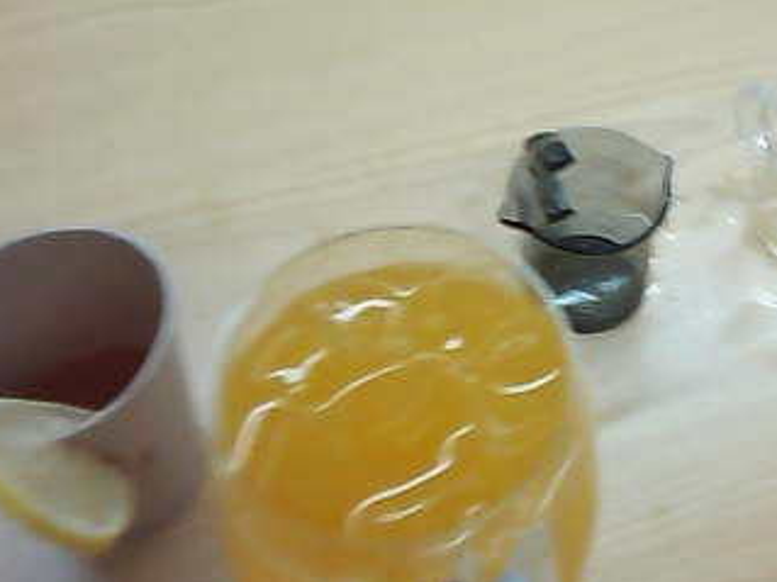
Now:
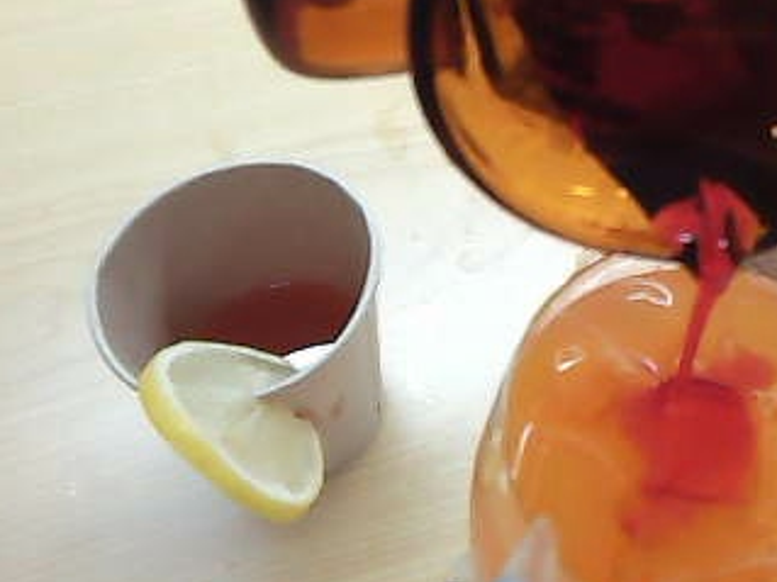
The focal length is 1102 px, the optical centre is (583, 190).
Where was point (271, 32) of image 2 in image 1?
moved
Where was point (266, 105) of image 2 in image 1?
[92, 189]
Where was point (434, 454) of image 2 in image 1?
hidden
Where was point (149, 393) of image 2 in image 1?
out of view
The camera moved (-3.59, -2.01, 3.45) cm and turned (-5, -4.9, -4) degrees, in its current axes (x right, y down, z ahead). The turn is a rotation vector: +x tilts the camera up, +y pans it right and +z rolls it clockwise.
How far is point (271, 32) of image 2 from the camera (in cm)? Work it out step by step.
In image 1: it moved, so can't triangulate
Depth by eye ~ 12.4 cm
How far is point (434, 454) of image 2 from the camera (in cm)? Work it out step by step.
In image 1: hidden, so can't triangulate
Depth by eye ~ 36.5 cm
